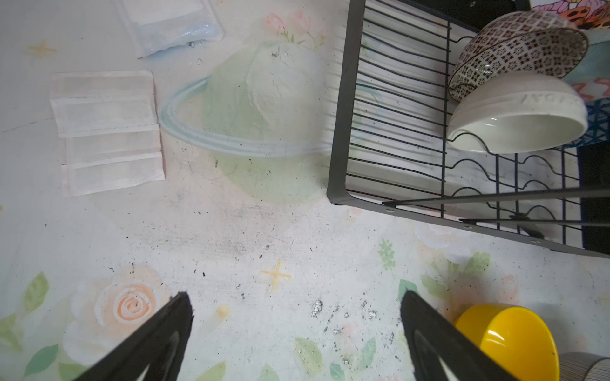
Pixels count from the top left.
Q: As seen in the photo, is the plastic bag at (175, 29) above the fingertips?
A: yes
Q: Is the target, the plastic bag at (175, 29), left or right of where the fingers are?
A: left
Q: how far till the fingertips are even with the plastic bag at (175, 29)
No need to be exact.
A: 9 inches
